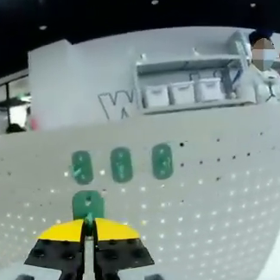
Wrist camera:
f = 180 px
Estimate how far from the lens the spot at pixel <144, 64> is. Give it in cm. 205.9 centimetres
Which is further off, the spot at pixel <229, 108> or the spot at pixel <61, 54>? The spot at pixel <61, 54>
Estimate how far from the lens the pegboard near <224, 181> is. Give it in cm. 23.4 centimetres
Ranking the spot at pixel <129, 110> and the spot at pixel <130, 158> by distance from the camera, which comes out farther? The spot at pixel <129, 110>
